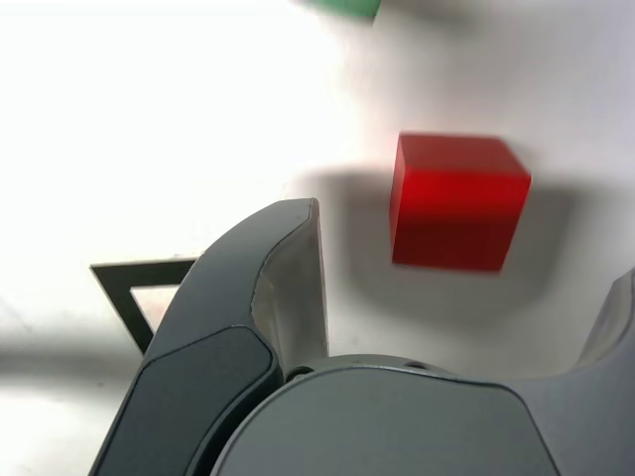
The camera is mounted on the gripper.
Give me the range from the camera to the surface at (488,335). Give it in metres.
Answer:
0.212
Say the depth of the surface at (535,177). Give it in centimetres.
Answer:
16.0
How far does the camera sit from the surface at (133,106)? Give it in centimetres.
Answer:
16.6
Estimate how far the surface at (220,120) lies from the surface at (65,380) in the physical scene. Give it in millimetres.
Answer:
253
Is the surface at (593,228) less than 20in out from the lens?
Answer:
yes
